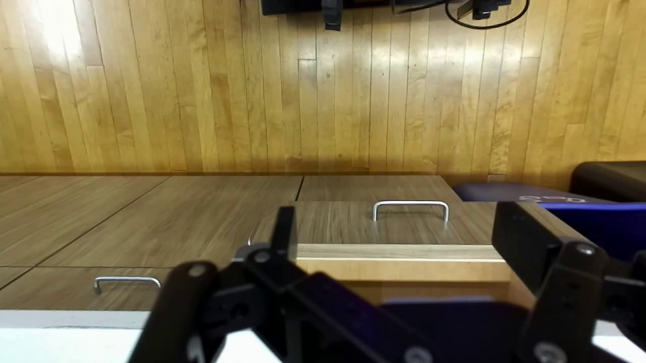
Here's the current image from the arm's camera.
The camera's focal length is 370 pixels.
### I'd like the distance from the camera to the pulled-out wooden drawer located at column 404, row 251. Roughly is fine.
About 18 inches

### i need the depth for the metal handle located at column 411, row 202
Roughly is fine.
About 22 inches

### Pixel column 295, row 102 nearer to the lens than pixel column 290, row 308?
No

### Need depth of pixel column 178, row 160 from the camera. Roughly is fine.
About 51 inches

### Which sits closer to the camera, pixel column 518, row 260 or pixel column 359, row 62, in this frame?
Pixel column 518, row 260

